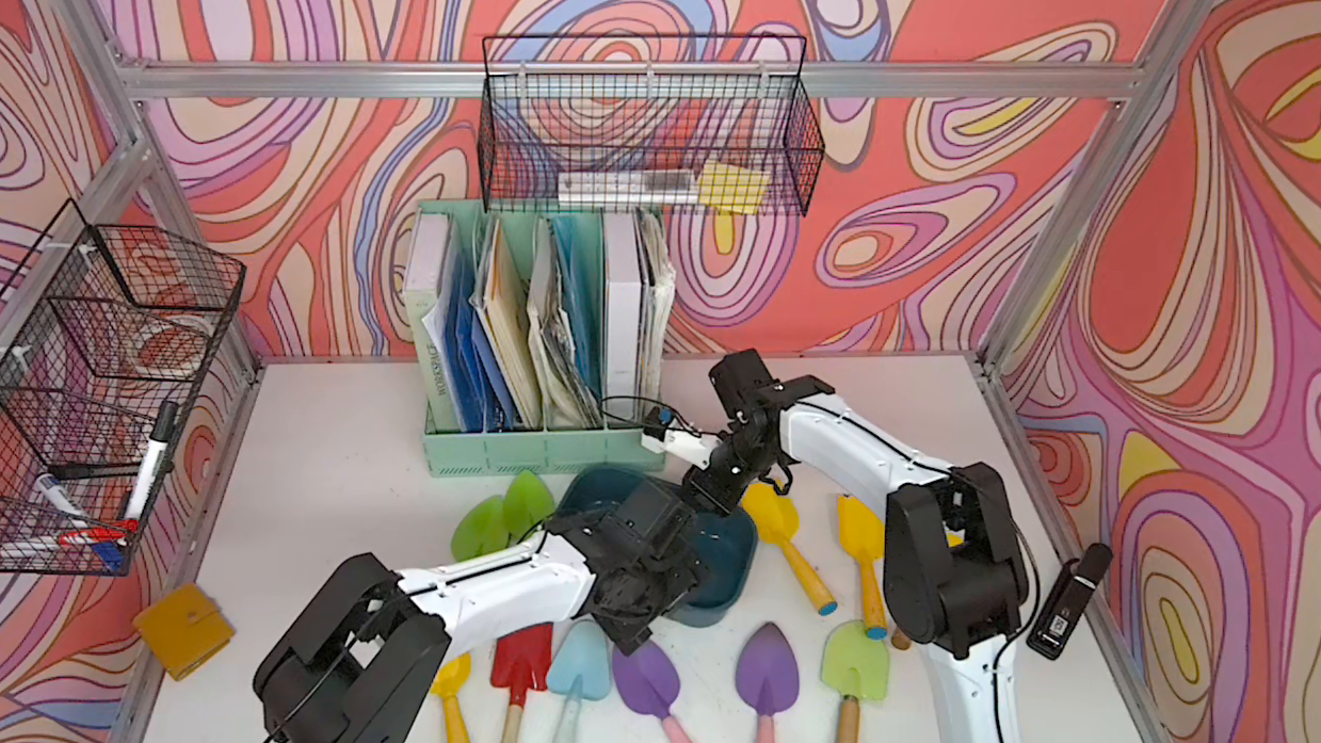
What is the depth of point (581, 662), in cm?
90.4
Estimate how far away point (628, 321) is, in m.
0.994
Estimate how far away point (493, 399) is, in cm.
102.3
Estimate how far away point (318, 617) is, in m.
0.514
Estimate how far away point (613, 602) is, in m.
0.682
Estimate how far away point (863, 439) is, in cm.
68.6
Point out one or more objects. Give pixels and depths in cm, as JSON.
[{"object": "yellow sticky note block", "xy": [187, 628], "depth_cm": 94.0}]
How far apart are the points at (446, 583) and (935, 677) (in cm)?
40.5
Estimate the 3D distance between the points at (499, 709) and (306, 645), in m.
0.411
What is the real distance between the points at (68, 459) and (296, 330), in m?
0.506
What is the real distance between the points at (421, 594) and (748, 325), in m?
0.844
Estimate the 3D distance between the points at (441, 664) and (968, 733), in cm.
43.3
